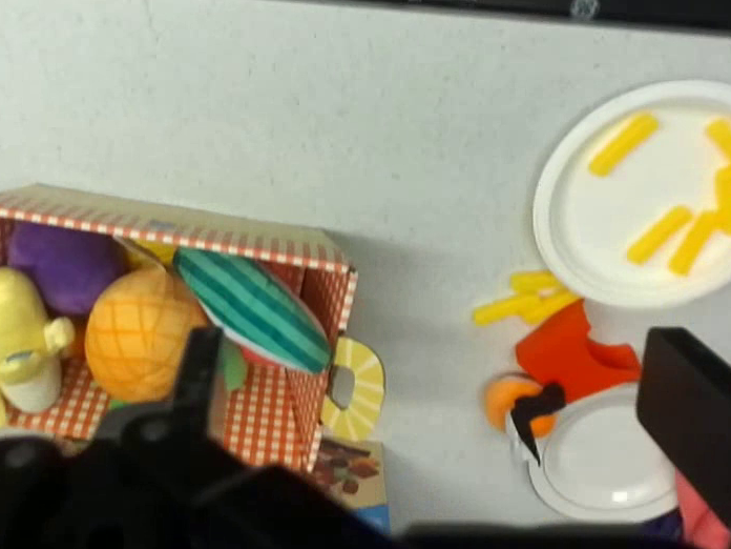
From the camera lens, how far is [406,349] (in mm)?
650

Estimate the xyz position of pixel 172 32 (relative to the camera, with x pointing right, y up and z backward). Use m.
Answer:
(-0.134, 0.168, -0.519)

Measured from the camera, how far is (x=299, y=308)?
1.641 feet

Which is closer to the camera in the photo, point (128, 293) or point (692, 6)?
point (128, 293)

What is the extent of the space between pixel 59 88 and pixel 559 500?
547 millimetres

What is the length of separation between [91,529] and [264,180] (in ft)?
1.57

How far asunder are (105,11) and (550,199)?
0.34 m

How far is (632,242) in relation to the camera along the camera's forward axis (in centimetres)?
60.2

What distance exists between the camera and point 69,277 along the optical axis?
508 mm

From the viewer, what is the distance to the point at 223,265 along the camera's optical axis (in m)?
0.50

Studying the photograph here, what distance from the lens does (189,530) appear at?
99 mm

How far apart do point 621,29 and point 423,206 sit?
0.582ft

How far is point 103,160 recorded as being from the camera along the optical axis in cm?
56.0

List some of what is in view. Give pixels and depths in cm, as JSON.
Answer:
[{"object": "basket", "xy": [190, 223], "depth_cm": 52.7}, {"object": "box", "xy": [356, 472], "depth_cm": 65.5}]

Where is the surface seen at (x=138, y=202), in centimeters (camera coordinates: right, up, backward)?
(-17.4, 5.5, -57.1)

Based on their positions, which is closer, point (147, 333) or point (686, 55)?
point (147, 333)

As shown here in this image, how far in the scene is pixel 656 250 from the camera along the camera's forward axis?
60.1cm
